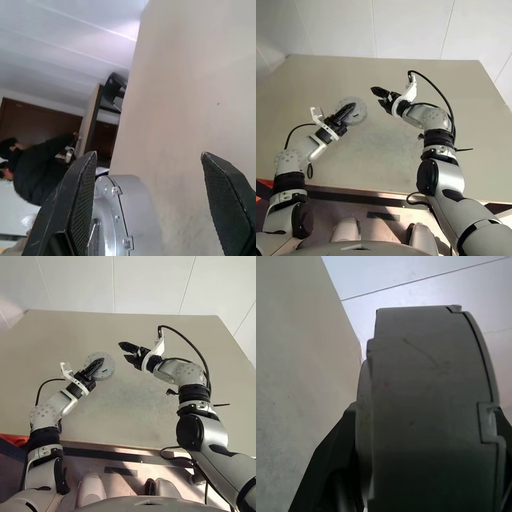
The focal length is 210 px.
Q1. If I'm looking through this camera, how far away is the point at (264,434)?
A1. roughly 22.3 cm

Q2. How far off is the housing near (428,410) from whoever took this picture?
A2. roughly 6.1 cm

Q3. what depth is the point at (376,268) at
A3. roughly 69.8 cm

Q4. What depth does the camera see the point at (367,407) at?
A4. roughly 6.7 cm

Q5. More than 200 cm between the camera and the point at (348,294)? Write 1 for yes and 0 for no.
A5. 0

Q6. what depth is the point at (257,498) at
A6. roughly 19.0 cm

